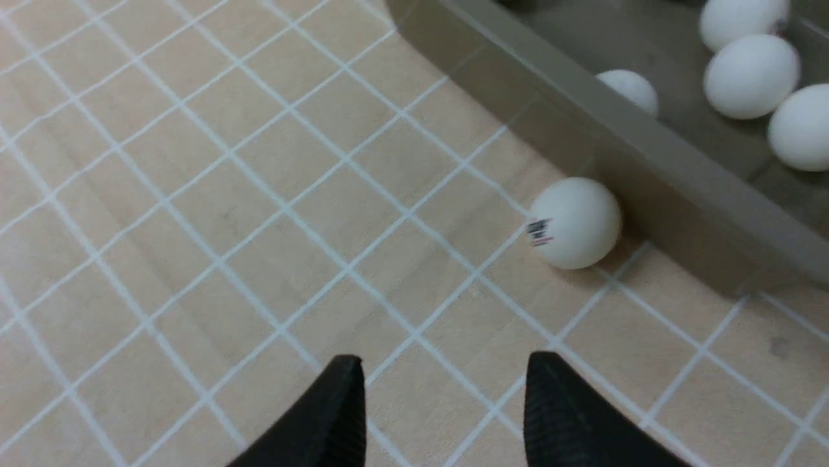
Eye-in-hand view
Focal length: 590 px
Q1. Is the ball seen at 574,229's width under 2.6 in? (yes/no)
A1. Yes

